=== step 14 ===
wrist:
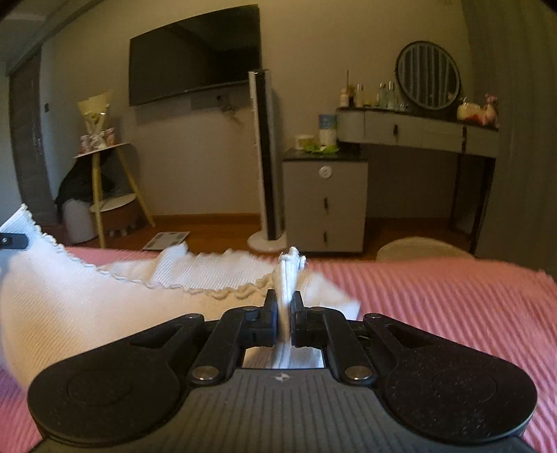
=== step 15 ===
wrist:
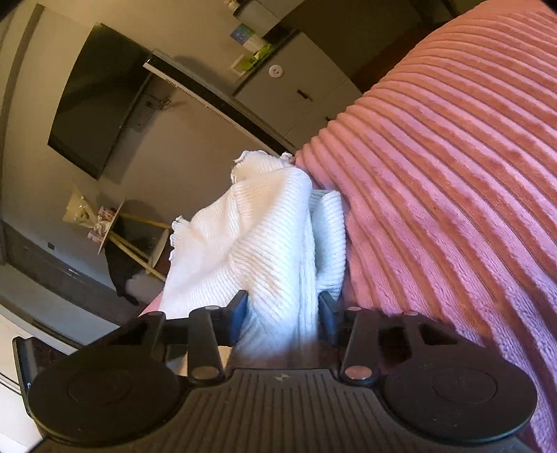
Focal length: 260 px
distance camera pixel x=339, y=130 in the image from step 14 Approx. 1.26m
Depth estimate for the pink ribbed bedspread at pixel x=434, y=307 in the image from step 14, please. Approx. 0.27m
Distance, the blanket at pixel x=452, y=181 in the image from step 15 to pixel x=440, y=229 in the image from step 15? Approx. 0.03m
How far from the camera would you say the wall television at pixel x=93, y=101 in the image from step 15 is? Approx. 1.13m
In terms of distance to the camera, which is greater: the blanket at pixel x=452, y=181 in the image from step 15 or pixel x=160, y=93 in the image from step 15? Pixel x=160, y=93 in the image from step 15
